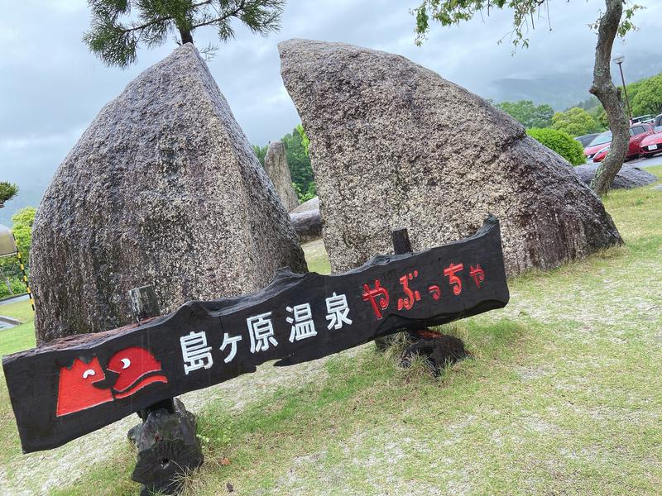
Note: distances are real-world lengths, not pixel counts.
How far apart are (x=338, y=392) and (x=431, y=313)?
840 millimetres

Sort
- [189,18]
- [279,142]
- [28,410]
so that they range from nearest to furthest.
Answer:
1. [28,410]
2. [189,18]
3. [279,142]

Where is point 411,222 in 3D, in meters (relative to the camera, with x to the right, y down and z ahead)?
(0.84, -0.26, 5.27)

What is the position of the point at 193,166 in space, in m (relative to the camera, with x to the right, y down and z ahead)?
(-1.26, -0.75, 4.61)

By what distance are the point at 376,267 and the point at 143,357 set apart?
4.56 feet

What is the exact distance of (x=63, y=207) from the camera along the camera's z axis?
4.66 m

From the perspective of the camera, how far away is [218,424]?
3291mm

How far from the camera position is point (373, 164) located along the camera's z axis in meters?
5.35

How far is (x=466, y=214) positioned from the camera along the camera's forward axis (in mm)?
5090

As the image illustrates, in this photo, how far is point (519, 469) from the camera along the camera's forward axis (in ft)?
7.46

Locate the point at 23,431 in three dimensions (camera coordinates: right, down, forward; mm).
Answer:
(-1429, 856, 2340)

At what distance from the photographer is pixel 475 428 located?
2.67 m

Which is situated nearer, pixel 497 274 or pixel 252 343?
pixel 252 343

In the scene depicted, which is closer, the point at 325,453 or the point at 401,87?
the point at 325,453

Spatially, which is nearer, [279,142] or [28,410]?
[28,410]

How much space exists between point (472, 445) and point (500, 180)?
314 cm

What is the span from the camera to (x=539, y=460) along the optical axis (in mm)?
2305

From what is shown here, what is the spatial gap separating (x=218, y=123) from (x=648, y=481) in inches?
164

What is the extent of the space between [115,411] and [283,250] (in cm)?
305

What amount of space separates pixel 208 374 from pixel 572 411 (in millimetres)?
1933

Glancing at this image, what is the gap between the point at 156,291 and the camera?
14.5 feet

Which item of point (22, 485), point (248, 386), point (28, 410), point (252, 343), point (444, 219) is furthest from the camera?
point (444, 219)

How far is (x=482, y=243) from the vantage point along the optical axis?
3.33 m
